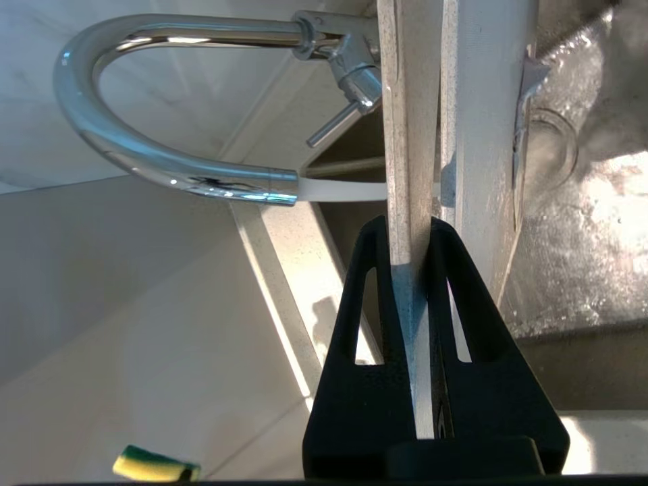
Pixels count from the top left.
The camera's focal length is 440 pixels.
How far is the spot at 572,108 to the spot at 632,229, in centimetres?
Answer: approx 18.7cm
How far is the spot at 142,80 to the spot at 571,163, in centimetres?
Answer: approx 59.8cm
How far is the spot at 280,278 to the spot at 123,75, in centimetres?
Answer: approx 42.5cm
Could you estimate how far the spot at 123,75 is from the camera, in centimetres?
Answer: Approximately 57.6cm.
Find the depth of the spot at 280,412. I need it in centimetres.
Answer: I'd estimate 77.3cm.
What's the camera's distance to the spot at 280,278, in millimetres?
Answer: The camera is 847mm from the spot at 280,278.
